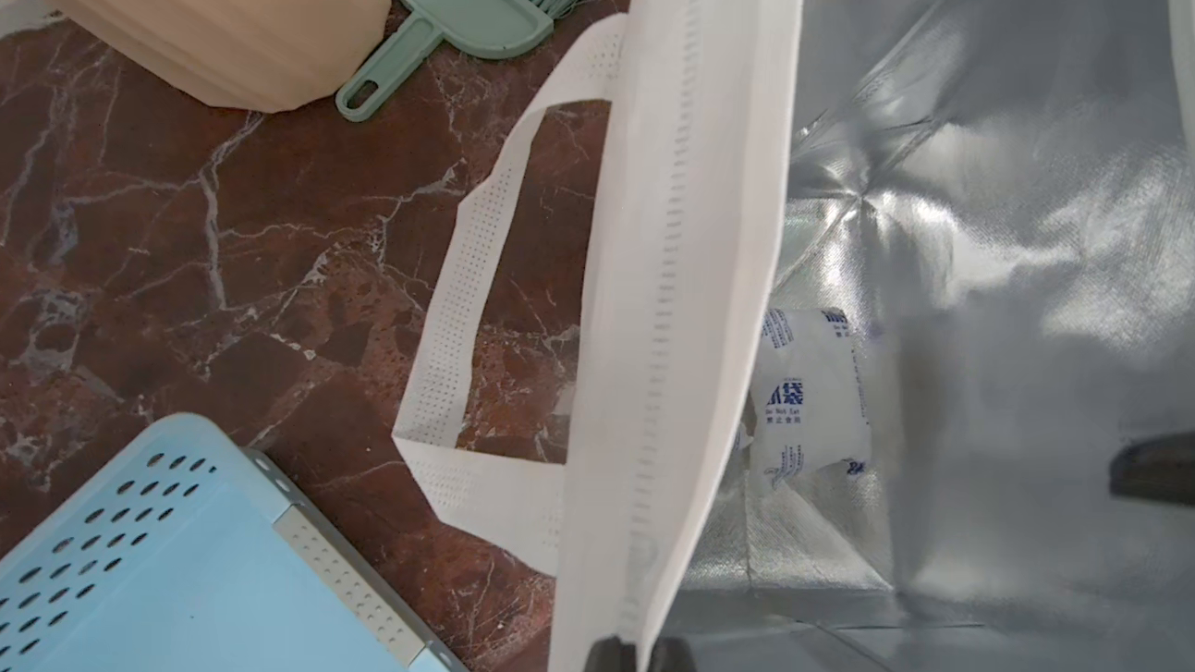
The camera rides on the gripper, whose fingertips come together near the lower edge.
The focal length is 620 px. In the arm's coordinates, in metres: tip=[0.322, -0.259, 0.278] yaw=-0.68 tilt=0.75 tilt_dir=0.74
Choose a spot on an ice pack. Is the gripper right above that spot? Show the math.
Ice pack: at (813, 393)
Spot straight below the gripper: (576, 550)
Gap right in the picture ≈ 0.134 m
Gap up in the picture ≈ 0.080 m
Picture right, in the arm's axes = (cos(yaw), sin(yaw)) = (cos(-0.68), sin(-0.68)) = (0.778, -0.629)
Picture up, in the arm's axes = (-sin(yaw), cos(yaw)) = (0.629, 0.778)
Move = gap right × picture right + gap up × picture up = 0.134 × (0.778, -0.629) + 0.080 × (0.629, 0.778) = (0.155, -0.022) m
Goal = tip + move = (0.322, -0.259) + (0.155, -0.022) = (0.477, -0.281) m
Distance to move = √(0.155² + (-0.022)²) = 0.157 m
Lined up (within 0.02 m)? 0.157 ≥ 0.02, so no
